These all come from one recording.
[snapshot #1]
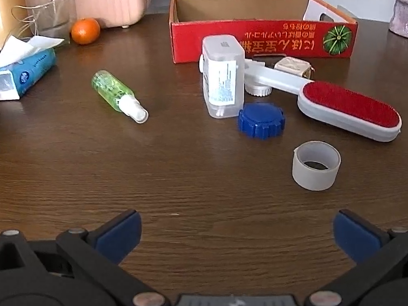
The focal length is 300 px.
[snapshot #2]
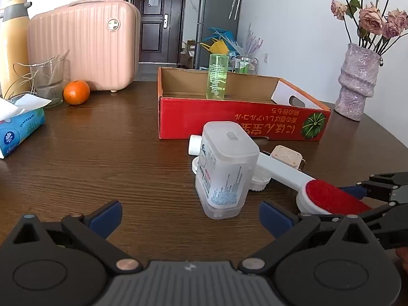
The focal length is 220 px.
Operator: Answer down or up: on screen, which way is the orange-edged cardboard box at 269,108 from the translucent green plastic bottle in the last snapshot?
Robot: down
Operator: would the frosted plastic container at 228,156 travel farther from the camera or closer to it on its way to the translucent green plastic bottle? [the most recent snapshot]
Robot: farther
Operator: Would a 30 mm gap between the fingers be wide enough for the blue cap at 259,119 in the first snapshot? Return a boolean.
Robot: False
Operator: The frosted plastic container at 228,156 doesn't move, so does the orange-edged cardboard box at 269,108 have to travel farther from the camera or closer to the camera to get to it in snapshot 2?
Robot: closer
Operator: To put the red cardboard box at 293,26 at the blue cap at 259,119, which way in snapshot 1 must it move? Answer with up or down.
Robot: down
